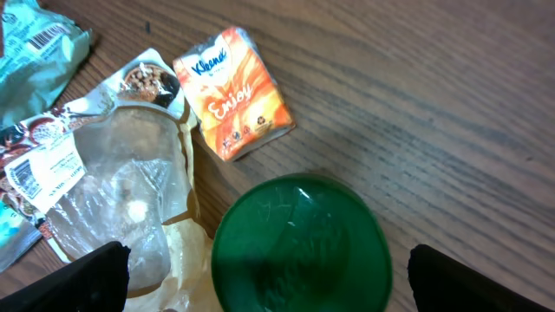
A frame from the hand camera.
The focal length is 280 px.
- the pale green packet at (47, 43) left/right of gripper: left
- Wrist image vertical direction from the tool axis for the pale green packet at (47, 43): up
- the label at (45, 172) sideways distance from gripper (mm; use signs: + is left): +140
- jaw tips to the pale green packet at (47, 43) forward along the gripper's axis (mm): 146
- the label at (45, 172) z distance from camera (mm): 169
